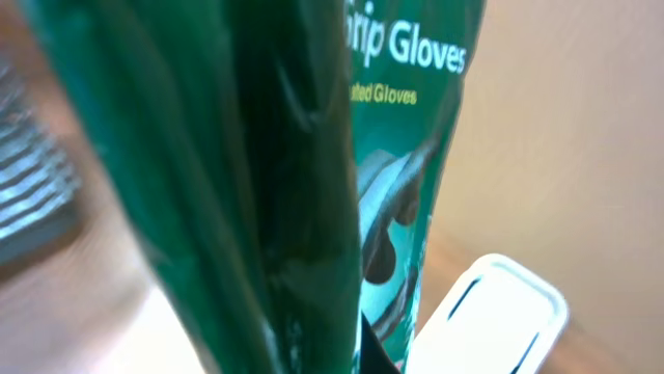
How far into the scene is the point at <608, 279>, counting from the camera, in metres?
It's roughly 0.313 metres from the lens.
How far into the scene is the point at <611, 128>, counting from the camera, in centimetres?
About 25.1 centimetres.
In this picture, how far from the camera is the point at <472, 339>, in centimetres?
30.4 centimetres.
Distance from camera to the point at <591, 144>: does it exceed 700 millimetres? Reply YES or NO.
NO.
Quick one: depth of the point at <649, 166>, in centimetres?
Maybe 24.6 centimetres.
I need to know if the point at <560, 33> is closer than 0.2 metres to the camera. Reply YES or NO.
NO.
